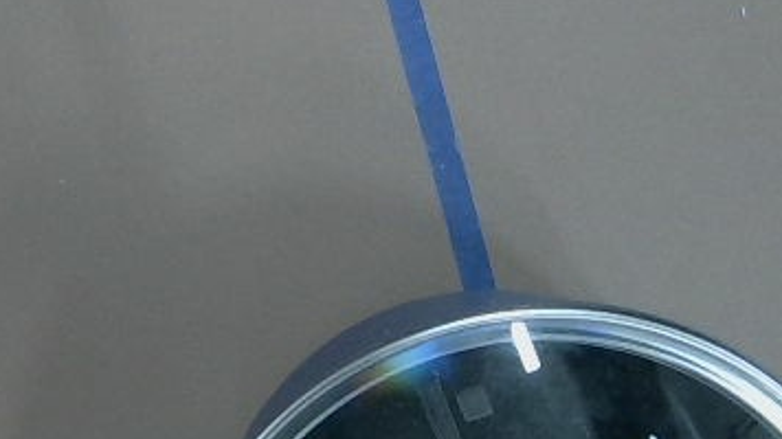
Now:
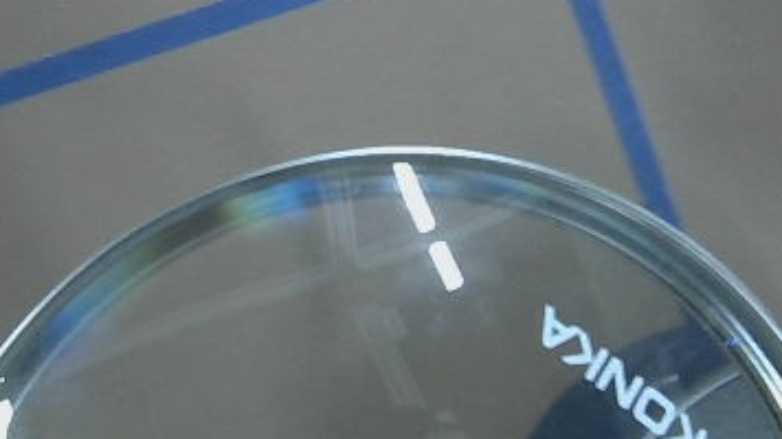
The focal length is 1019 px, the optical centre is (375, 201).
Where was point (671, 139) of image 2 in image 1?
[467, 85]
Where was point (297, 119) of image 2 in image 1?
[47, 32]
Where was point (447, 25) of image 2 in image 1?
out of view
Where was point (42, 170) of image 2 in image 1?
out of view
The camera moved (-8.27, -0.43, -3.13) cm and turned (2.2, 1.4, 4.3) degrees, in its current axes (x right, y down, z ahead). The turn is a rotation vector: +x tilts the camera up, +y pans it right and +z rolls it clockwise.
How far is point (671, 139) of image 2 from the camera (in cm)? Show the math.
Same point in image 1: (467, 85)
Lens distortion: small
Corrected for the turn = (467, 85) rotated by (-2.2, -1.4, -4.3) degrees = (434, 119)
Disparity in x = 434 − 671 = -237 px
Pixels from centre = 434 − 375 = 59 px
Depth = (focal length × move right − pixels from centre × move ahead) / disparity = (1019 × (-8.27) − 59 × (-3.13)) / (-237) = (-8427.13 − (-184.67)) / (-237) = -8242.46 / (-237) = 34.8 cm
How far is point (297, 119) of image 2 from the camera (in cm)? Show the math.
Same point in image 1: (47, 32)
Lens distortion: small
Corrected for the turn = (47, 32) rotated by (-2.2, -1.4, -4.3) degrees = (11, 97)
Disparity in x = 11 − 297 = -286 px
Pixels from centre = 11 − 375 = -364 px
Depth = (focal length × move right − pixels from centre × move ahead) / disparity = (1019 × (-8.27) − (-364) × (-3.13)) / (-286) = (-8427.13 − 1139.32) / (-286) = -9566.45 / (-286) = 33.4 cm
